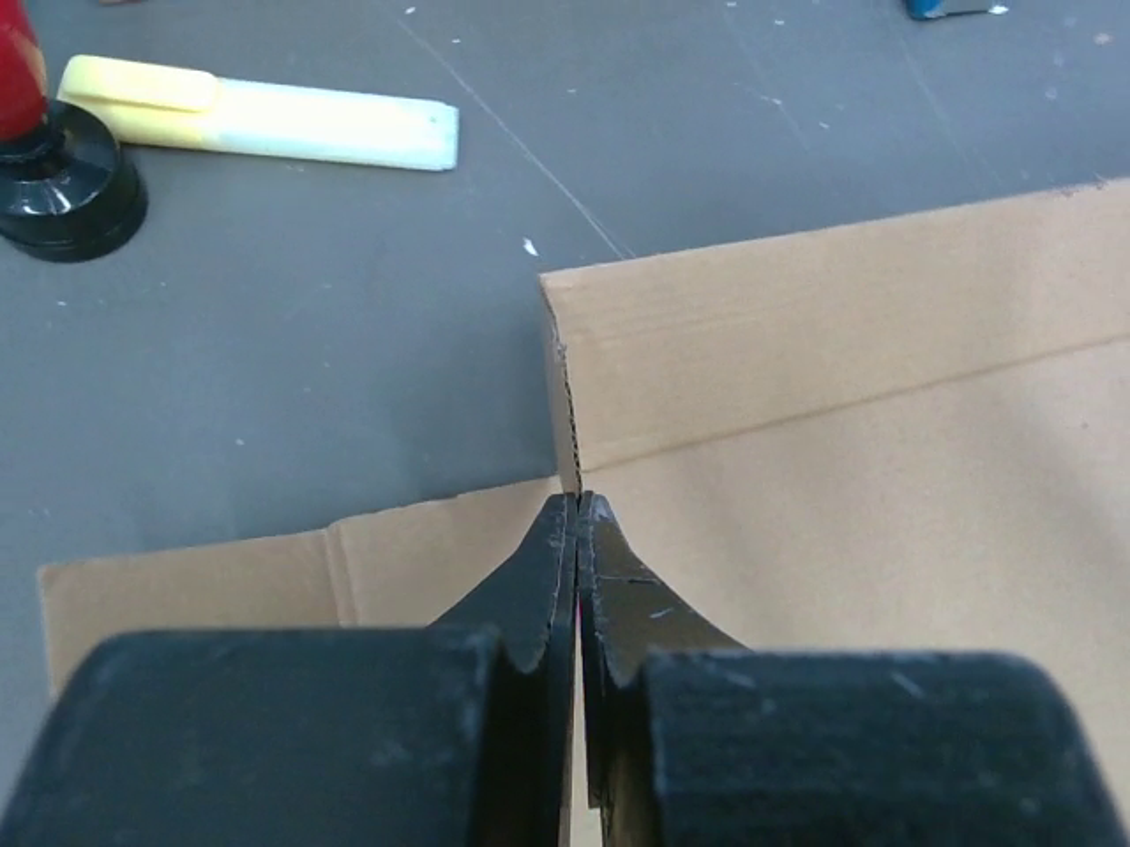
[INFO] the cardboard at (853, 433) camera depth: 9 inches
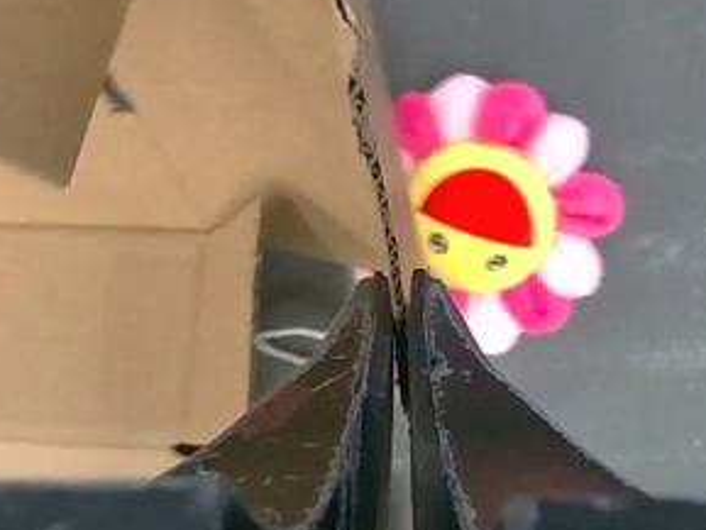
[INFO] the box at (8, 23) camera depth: 5 inches
